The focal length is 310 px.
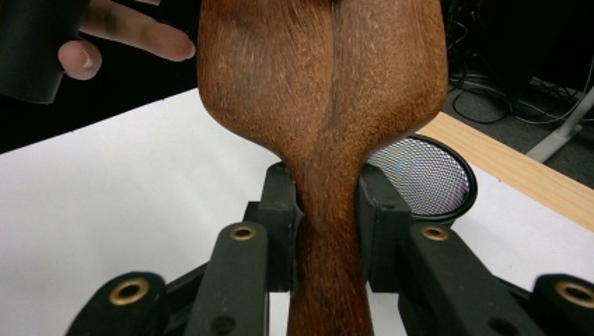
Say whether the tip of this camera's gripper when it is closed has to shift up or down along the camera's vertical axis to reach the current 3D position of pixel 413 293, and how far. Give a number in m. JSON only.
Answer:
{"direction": "down", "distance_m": 0.021}

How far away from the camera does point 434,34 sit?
82mm

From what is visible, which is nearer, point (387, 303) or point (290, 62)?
point (290, 62)

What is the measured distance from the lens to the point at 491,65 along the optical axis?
162.5 cm

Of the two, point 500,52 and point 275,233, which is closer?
point 275,233

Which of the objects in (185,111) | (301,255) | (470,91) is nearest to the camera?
(301,255)

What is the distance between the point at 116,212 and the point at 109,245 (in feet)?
0.131

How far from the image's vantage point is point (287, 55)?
80 millimetres

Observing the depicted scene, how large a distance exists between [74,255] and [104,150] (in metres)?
0.149

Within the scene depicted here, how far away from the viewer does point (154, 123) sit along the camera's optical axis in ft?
1.377

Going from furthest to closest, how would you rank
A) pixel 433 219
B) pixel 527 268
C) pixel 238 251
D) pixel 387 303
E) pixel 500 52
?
pixel 500 52 → pixel 527 268 → pixel 387 303 → pixel 433 219 → pixel 238 251

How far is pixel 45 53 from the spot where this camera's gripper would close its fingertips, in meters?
0.151

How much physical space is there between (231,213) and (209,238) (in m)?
0.034

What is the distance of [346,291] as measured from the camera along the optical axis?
0.265 ft

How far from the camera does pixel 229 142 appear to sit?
394mm

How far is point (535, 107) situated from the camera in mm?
1574

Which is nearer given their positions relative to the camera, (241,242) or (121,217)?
(241,242)

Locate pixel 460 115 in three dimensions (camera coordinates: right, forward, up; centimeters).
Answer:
(81.8, 151.3, 26.0)

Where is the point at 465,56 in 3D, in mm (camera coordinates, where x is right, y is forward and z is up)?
(1006, 1797, 659)

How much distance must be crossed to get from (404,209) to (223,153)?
0.329 m

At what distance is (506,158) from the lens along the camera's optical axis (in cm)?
40.2

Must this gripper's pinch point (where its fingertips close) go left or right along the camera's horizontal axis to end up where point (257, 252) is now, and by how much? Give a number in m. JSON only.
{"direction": "left", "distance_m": 0.017}

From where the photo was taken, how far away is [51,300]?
0.251 meters

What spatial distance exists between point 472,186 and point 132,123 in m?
0.414

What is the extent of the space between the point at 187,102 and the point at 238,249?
43.3cm

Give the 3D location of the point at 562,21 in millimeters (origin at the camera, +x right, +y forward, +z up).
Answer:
(1004, 1145, 552)

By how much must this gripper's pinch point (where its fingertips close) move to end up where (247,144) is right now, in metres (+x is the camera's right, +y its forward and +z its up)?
(-0.072, 0.279, 0.036)
